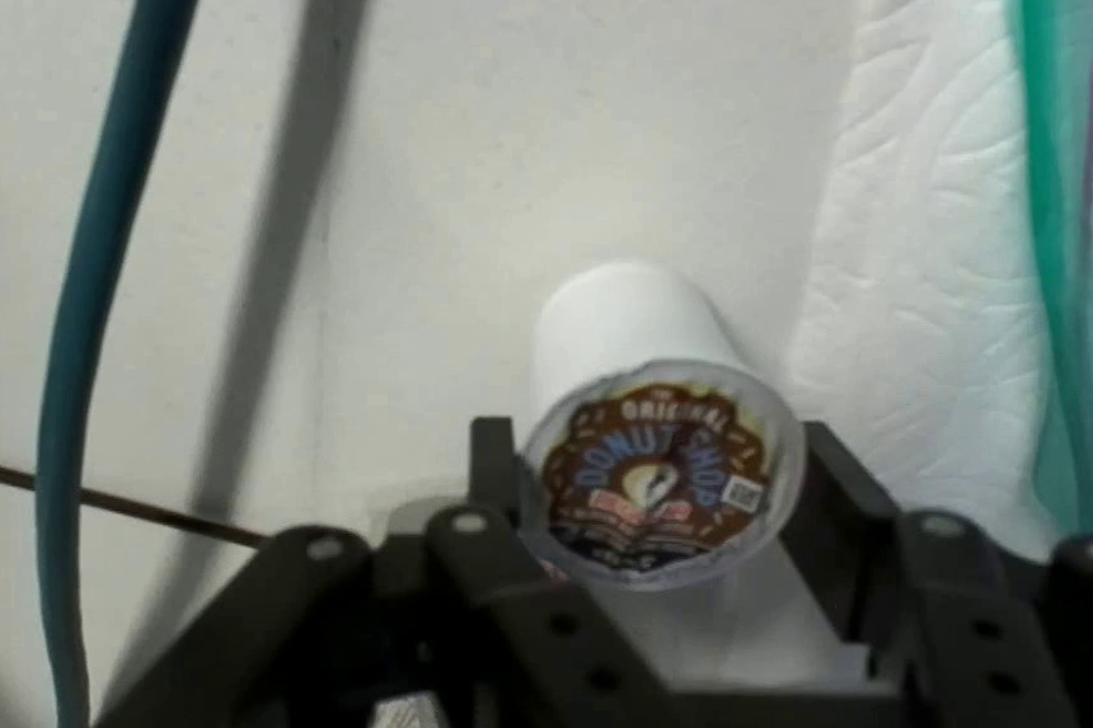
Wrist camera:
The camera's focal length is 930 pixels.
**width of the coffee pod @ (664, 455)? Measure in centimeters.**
4.3

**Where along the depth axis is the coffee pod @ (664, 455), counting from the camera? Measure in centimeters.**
15.1

